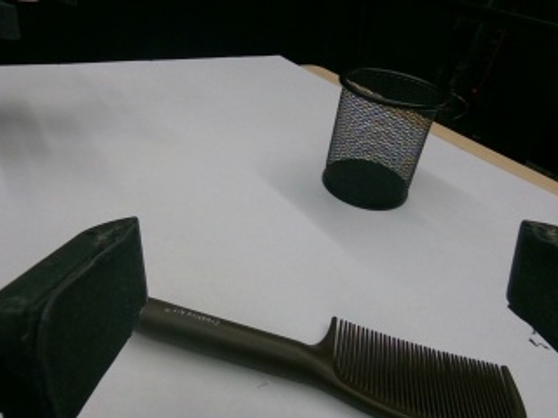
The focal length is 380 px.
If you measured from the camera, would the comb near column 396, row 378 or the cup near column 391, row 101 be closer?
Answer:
The comb
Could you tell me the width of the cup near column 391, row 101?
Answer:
7.5 centimetres
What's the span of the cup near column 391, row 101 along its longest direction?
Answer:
12.6 centimetres
